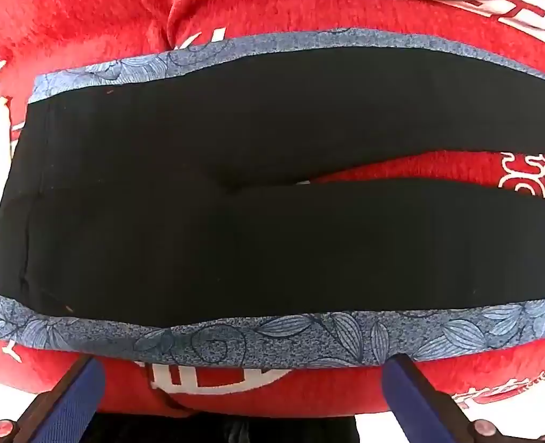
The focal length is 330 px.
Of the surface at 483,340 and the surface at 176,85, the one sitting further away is the surface at 176,85.
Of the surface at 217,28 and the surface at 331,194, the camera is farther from the surface at 217,28.
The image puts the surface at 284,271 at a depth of 27cm.
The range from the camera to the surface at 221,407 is 30cm.
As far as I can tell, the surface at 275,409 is 29cm from the camera.
